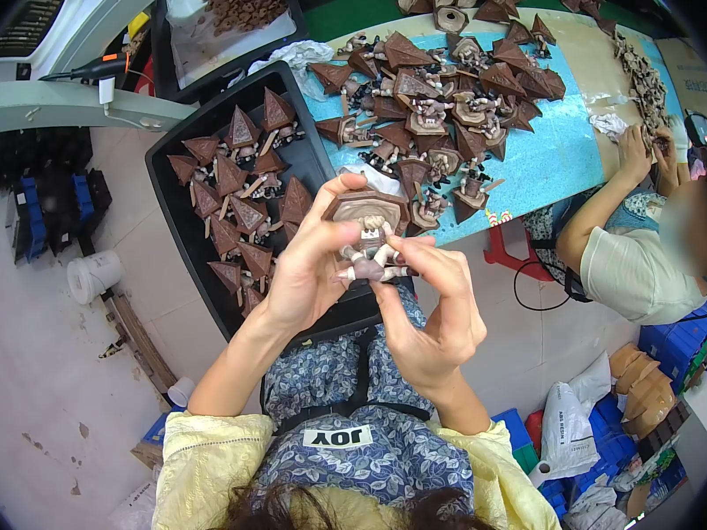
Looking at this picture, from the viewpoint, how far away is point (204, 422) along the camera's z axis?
0.233 meters

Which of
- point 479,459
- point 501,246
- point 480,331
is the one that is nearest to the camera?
point 480,331

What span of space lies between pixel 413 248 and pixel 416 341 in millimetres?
68

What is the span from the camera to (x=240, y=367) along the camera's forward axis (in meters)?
0.224

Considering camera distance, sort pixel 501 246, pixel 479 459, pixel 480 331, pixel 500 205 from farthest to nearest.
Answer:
pixel 501 246 → pixel 500 205 → pixel 479 459 → pixel 480 331

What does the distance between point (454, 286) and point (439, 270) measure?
0.045 feet

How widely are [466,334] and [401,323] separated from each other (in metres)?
0.049

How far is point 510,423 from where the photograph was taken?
4.404ft

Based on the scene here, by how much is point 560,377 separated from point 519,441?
18.92 inches

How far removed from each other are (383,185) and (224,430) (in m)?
0.389

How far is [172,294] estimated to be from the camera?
125.6 cm

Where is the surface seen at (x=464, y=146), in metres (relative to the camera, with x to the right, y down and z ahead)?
(0.176, -0.188, 0.377)

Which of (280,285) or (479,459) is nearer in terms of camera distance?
(280,285)

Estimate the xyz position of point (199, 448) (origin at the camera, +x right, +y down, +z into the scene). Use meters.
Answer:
(-0.153, 0.184, 0.195)

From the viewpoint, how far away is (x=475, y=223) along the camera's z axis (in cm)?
46.7

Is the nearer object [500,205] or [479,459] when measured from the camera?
[479,459]

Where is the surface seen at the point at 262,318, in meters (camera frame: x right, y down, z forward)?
(-0.071, 0.042, 0.202)

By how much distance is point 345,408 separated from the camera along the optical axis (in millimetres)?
365

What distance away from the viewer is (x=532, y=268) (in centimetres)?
78.1

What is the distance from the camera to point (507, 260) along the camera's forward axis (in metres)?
0.983

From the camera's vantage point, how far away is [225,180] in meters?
0.408

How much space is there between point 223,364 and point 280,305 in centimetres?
10.7
